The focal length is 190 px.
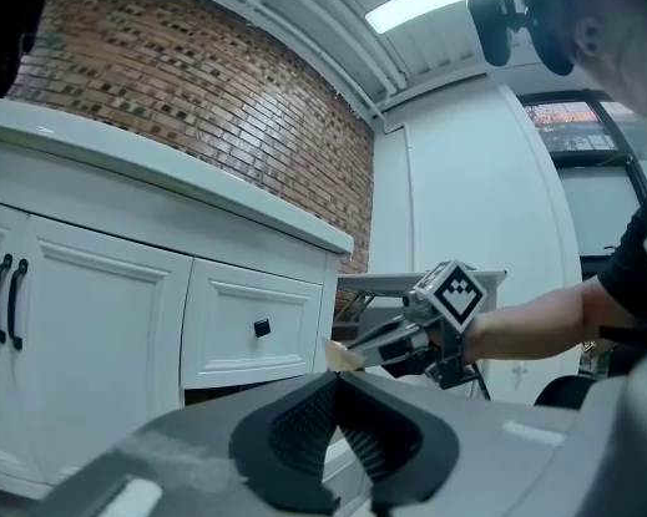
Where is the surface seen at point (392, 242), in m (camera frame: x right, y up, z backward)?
(0.476, 0.117, -1.265)

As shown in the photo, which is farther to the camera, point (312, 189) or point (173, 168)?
point (312, 189)

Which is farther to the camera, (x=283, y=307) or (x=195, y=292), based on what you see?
(x=283, y=307)

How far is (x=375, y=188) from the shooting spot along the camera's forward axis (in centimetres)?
146.9

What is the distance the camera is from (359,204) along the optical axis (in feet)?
4.41

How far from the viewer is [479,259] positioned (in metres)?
0.87

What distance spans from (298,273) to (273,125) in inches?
36.63

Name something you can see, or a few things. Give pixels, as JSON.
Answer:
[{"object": "packet", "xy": [338, 355]}]

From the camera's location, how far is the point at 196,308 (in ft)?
0.89

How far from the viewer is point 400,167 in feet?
4.46

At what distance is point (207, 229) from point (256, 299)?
0.508 ft

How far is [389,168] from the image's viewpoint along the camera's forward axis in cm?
142.7

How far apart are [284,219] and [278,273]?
0.11 metres

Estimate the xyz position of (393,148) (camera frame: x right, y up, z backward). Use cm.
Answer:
(58.7, 94.8, -144.8)

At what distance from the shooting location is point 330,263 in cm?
48.1

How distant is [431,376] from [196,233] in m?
0.42

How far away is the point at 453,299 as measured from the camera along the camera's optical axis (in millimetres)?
189
